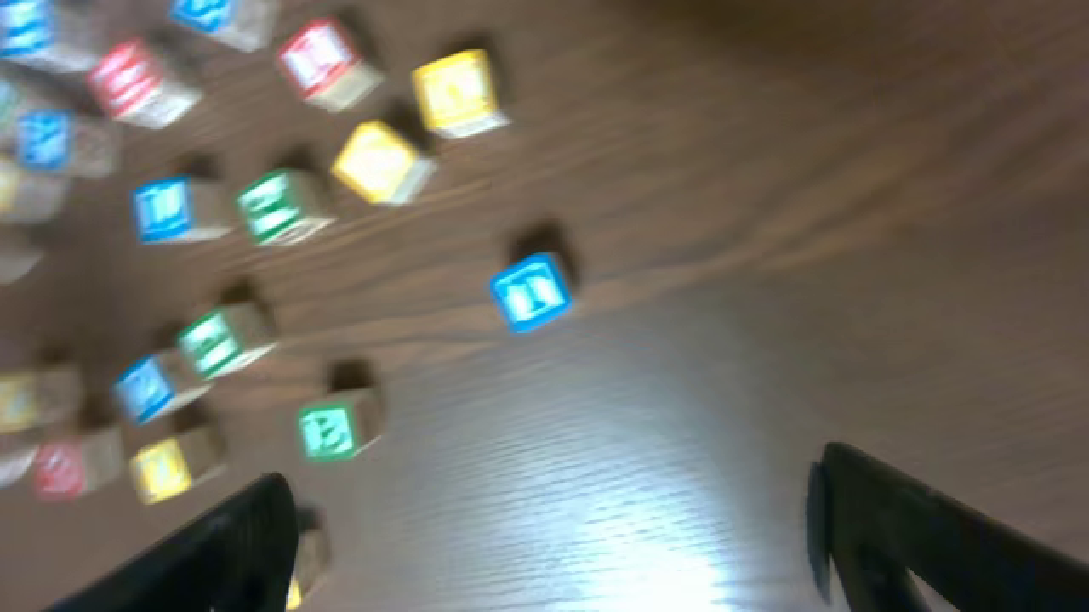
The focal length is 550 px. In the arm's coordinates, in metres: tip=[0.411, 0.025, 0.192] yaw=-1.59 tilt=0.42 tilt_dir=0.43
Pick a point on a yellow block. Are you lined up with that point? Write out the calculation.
Yellow block: pixel (455, 92)
Where the gripper would land: (612, 349)
Error right in the image ≈ -0.074 m
Error up in the image ≈ 0.126 m
Image right, in the arm's axes = (cos(yaw), sin(yaw)) = (cos(-1.59), sin(-1.59)) = (-0.019, -1.000)
Image up, in the arm's axes = (-sin(yaw), cos(yaw)) = (1.000, -0.019)
Move = error right × image right + error up × image up = -0.074 × (-0.019, -1.000) + 0.126 × (1.000, -0.019) = (0.127, 0.072) m
New position = tip + move = (0.411, 0.025) + (0.127, 0.072) = (0.538, 0.097) m
Length of the move = √(0.127² + 0.072²) = 0.146 m
Lined up (within 0.02 m)? 0.146 ≥ 0.02, so no
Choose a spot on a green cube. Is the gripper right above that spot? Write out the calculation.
Green cube: pixel (281, 211)
Where the gripper would land: (612, 349)
Error right in the image ≈ -0.170 m
Error up in the image ≈ 0.071 m
Image right, in the arm's axes = (cos(yaw), sin(yaw)) = (cos(-1.59), sin(-1.59)) = (-0.019, -1.000)
Image up, in the arm's axes = (-sin(yaw), cos(yaw)) = (1.000, -0.019)
Move = error right × image right + error up × image up = -0.170 × (-0.019, -1.000) + 0.071 × (1.000, -0.019) = (0.074, 0.169) m
New position = tip + move = (0.411, 0.025) + (0.074, 0.169) = (0.485, 0.194) m
Length of the move = √(0.074² + 0.169²) = 0.184 m
Lined up (within 0.02 m)? 0.184 ≥ 0.02, so no
